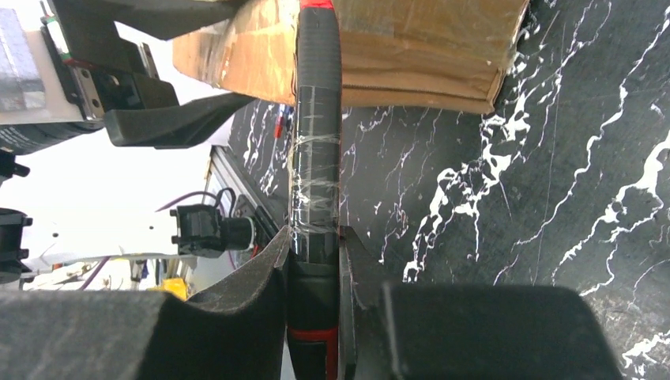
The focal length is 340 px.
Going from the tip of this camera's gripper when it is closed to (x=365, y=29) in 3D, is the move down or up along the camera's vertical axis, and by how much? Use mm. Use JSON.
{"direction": "up", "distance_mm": 108}

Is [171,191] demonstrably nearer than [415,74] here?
No

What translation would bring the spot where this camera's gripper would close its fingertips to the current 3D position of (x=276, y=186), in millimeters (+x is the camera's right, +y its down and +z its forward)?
(-97, -30, 457)

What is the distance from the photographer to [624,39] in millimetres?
234

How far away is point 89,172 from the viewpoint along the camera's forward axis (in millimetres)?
744

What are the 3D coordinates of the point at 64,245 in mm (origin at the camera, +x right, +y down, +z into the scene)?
(-380, 72, 474)

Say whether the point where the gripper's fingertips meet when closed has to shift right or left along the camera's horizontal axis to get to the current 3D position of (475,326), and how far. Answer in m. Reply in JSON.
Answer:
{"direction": "right", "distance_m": 0.021}

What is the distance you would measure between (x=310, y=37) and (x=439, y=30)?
0.150 meters

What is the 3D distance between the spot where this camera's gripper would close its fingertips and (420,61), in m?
0.146

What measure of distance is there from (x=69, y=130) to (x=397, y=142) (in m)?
0.305

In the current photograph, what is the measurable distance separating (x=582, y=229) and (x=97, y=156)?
861 mm

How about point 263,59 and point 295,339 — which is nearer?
point 295,339

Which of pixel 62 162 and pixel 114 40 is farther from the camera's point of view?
pixel 62 162

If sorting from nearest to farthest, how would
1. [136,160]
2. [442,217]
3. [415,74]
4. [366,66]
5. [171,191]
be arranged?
[366,66], [415,74], [442,217], [136,160], [171,191]

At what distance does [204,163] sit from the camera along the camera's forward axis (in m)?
0.876

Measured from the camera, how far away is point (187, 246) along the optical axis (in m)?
0.545

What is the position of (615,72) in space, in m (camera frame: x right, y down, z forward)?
(0.196, -0.085, 0.237)

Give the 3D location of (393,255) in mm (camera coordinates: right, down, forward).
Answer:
(65, 69, 383)

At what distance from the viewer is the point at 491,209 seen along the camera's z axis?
30.0cm

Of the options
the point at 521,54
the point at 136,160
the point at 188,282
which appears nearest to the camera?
the point at 521,54

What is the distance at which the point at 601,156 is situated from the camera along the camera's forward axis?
0.786ft

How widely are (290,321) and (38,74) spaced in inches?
7.29

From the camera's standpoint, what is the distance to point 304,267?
0.367 ft

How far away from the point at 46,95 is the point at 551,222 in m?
0.352

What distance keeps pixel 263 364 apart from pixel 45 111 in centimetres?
21.3

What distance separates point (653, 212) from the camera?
0.217m

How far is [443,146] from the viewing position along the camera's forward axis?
0.342 metres
